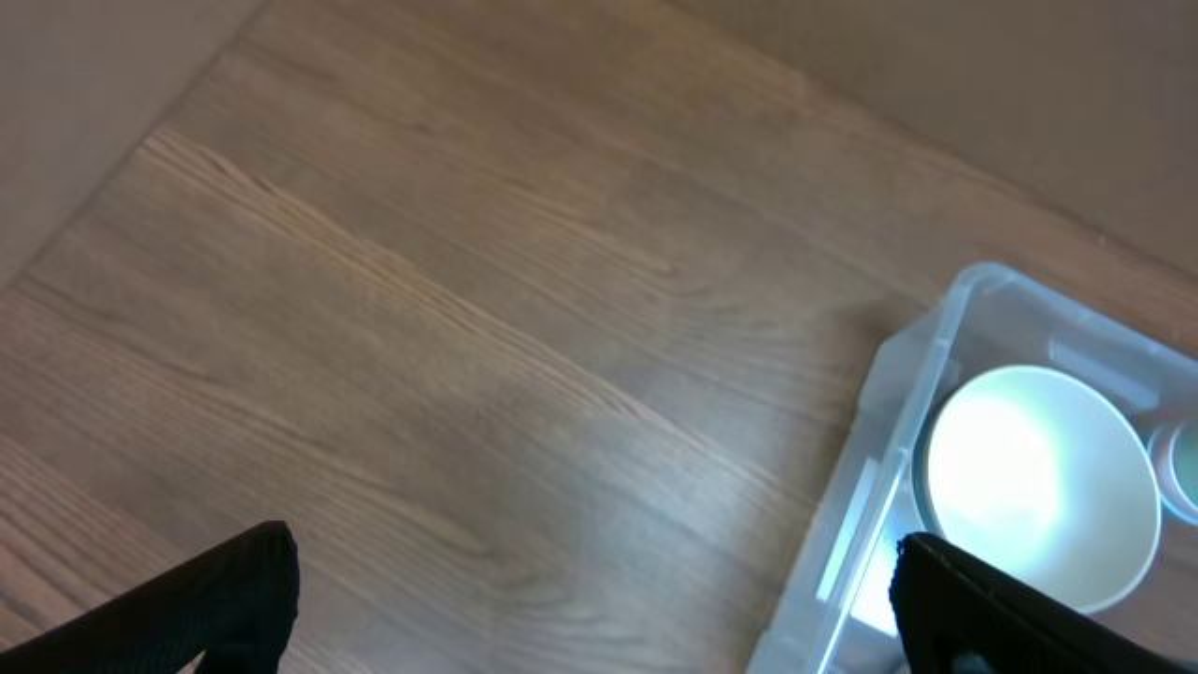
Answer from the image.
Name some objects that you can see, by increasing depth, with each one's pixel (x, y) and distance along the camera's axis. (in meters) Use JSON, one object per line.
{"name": "clear plastic bin", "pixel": [833, 613], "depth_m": 0.364}
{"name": "white bowl", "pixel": [1032, 472], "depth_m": 0.485}

